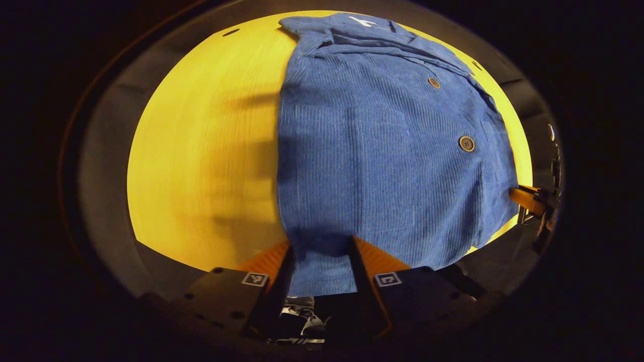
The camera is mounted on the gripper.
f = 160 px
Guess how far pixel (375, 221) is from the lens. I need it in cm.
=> 13.7 centimetres
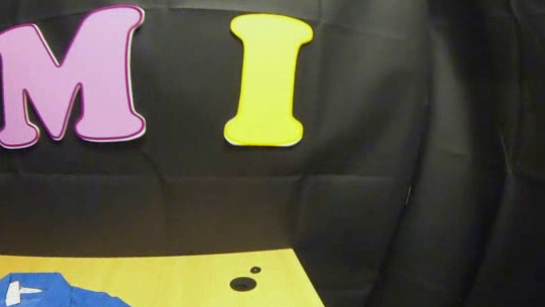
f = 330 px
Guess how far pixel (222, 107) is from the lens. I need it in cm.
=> 64.4 centimetres
